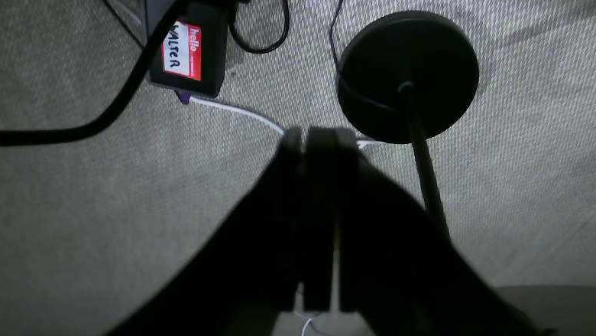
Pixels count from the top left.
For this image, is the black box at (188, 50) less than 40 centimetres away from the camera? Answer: No.
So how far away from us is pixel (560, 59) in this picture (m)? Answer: The depth is 0.607 metres.
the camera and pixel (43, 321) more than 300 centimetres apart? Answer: No.
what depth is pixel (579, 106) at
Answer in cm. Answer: 65.9 centimetres, roughly.
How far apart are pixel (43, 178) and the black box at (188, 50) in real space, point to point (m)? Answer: Roughly 0.497 metres.
